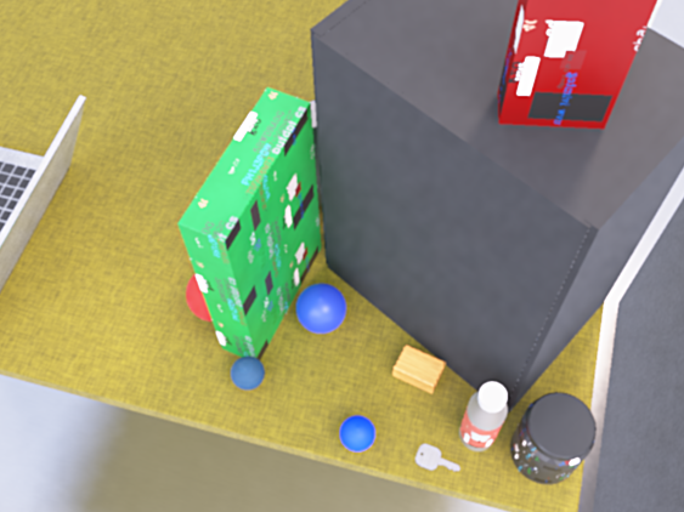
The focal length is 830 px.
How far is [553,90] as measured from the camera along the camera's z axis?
662 millimetres

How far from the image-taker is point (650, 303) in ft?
5.856

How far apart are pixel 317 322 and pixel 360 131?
1.052 ft

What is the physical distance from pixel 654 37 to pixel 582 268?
229 mm

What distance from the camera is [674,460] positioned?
1.368 metres

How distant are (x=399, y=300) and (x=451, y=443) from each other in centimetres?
18.9

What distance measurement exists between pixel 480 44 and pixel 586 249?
215 millimetres

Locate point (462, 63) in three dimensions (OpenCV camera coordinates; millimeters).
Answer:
(108, -174, 739)

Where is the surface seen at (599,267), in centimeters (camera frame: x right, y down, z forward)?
(25.6, 1.2, 81.7)

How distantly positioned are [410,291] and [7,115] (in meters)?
0.720

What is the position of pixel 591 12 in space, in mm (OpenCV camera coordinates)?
(179, -175, 587)

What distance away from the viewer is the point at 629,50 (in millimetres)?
617

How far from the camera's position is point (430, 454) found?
1018 mm

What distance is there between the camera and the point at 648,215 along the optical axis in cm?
86.5

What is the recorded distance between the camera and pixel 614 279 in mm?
1023

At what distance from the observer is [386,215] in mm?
902

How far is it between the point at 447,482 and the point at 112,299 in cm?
50.8

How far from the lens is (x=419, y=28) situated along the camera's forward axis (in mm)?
761
